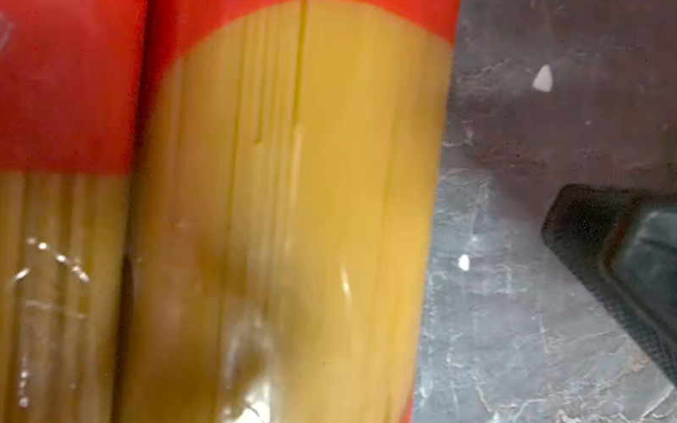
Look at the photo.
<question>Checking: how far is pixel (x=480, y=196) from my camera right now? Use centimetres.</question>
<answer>19</answer>
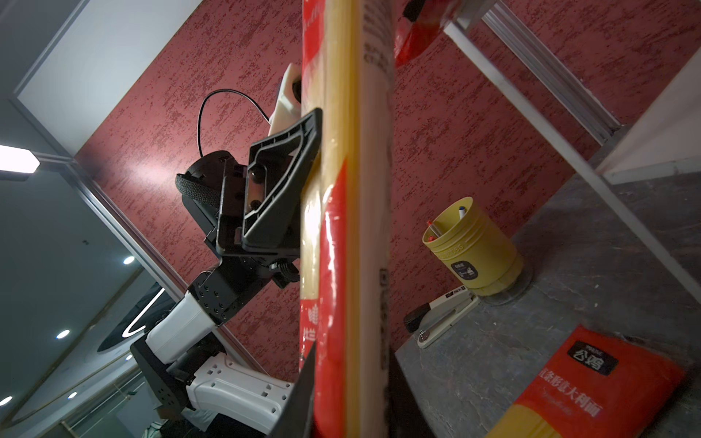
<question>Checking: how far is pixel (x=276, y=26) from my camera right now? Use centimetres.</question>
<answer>63</answer>
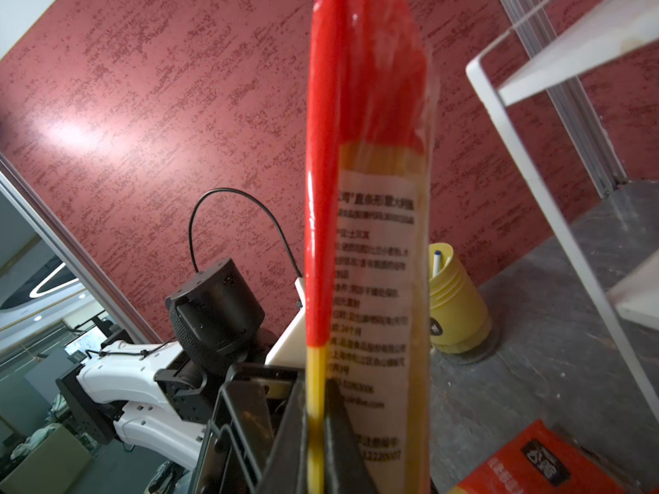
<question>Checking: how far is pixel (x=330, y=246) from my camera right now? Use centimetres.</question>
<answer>8</answer>
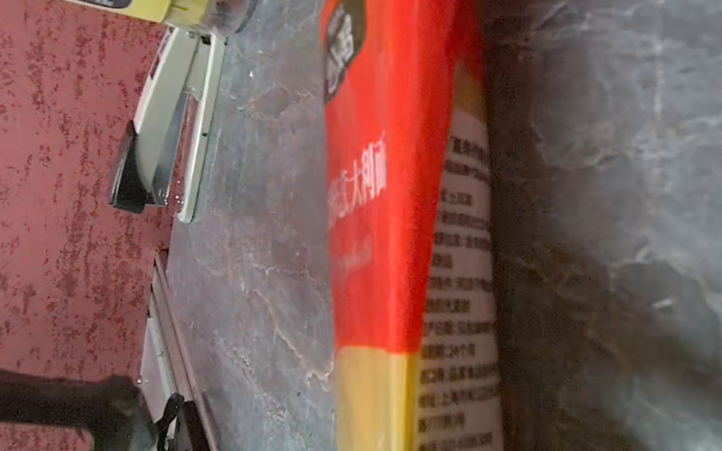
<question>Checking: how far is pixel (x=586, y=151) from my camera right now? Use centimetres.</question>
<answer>11</answer>
